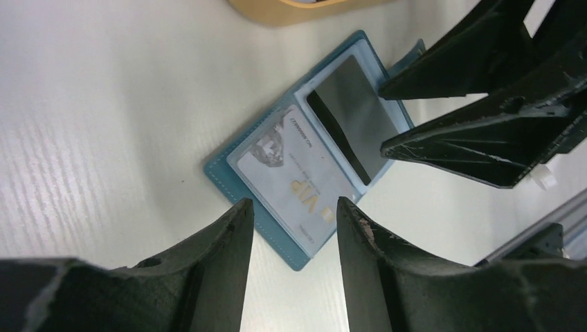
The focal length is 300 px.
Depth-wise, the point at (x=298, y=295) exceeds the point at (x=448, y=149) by four centimetres.
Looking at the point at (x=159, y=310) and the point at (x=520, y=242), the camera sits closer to the point at (x=159, y=310).
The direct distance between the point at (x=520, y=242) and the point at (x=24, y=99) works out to fifty centimetres.
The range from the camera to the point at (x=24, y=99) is fourteen centimetres.
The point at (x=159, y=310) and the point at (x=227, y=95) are fifteen centimetres apart.
